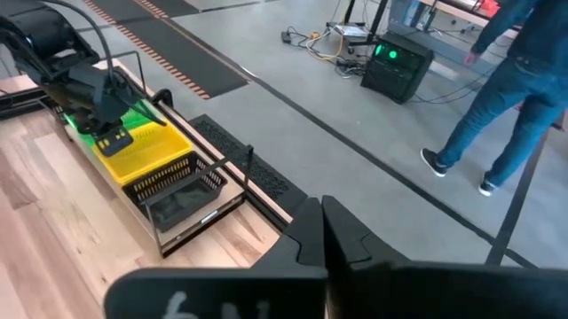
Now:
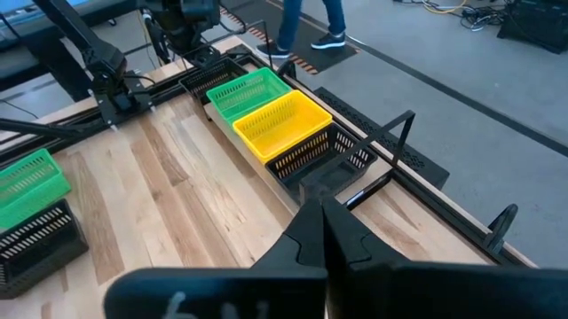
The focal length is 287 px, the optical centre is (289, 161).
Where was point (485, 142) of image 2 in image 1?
[349, 170]
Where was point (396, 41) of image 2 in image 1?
[283, 78]
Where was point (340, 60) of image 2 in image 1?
[232, 89]
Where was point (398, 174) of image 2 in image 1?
[249, 195]
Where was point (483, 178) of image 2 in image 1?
[345, 200]
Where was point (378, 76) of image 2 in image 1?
[266, 107]
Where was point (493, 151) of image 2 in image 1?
[353, 178]
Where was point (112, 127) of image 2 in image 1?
out of view
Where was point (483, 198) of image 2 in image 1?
hidden
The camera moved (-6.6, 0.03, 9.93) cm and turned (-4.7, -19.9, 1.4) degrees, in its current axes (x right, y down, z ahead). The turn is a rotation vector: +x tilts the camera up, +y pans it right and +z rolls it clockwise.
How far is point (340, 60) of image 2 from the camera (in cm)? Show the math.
Same point in image 1: (232, 89)
Lens distortion: small
Without the rotation = (232, 89) rotated by (4.7, 19.9, -1.4) degrees = (331, 64)
Shift in x = 331 - 340 = -9 px, too small to triangulate
Depth: about 236.7 cm
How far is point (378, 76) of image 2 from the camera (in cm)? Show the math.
Same point in image 1: (266, 107)
Lens distortion: small
Without the rotation = (266, 107) rotated by (4.7, 19.9, -1.4) degrees = (366, 79)
Shift in x = 366 - 378 = -12 px
Pixels from centre = 366 - 289 = 77 px
Depth = (focal length * move right - pixels from centre * move ahead) / shift = (287 * (-6.6) - 77 * 9.93) / (-12) = (-1894.2 - 764.61) / (-12) = -2658.81 / (-12) = 221.6 cm
